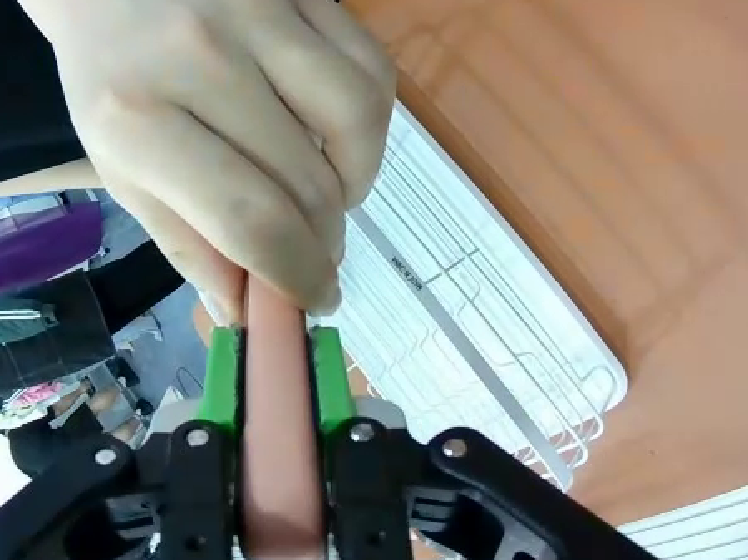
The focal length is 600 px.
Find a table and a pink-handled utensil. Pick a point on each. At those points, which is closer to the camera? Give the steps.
Table: pixel (599, 40), depth ≈ 38.6 cm
Pink-handled utensil: pixel (278, 472), depth ≈ 10.3 cm
Compare the depths: 10.3 < 38.6
Answer: pink-handled utensil
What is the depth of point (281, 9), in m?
0.184
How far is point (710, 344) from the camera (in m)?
0.385
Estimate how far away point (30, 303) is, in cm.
170.0
